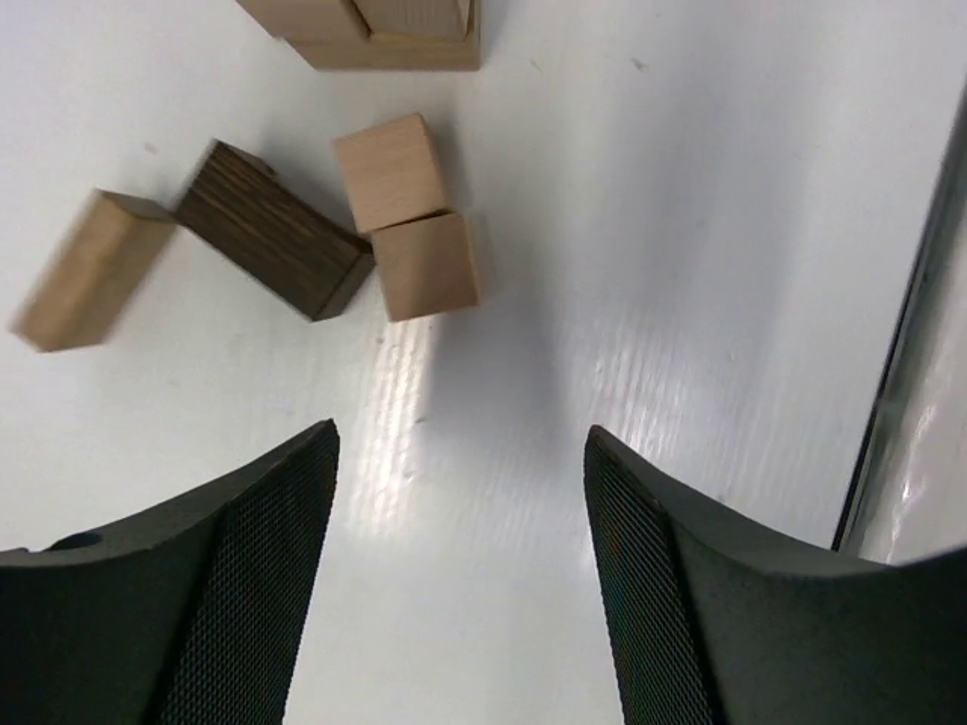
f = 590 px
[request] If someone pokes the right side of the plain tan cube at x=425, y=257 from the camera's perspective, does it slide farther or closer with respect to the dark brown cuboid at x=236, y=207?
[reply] Closer
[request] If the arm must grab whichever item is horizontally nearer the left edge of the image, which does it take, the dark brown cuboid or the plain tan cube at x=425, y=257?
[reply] The dark brown cuboid
